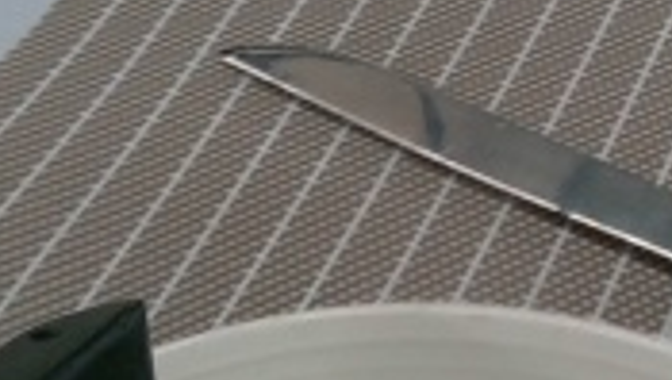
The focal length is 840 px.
For this photo, is the spot at column 174, row 44 or the knife seen at column 600, row 209 closer to the camera? The knife seen at column 600, row 209
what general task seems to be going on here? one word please dining
Does the spot at column 528, row 266 fall at a range of less than 38 cm from the camera? Yep
Tell me: the spot at column 332, row 94 or the spot at column 658, row 347, which is nearer the camera? The spot at column 658, row 347
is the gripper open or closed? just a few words can't tell from this view
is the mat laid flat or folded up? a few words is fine laid out flat
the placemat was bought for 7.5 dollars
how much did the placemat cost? the placemat cost 7.5 dollars.
